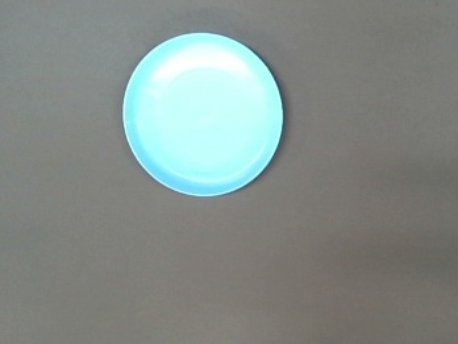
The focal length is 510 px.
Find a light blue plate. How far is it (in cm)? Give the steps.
Position in the image: (202, 107)
Edge pixels: (145, 57), (259, 171)
Apparent span = √((259 − 145)² + (171 − 57)²) = 161 px
Real span ≈ 18.4 cm
Distance from the camera = focal length × real span ÷ apparent span = 510 × 18.4 ÷ 161 = 58.3 cm
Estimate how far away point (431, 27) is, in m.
0.570
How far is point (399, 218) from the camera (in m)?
0.615
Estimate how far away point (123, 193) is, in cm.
62.8
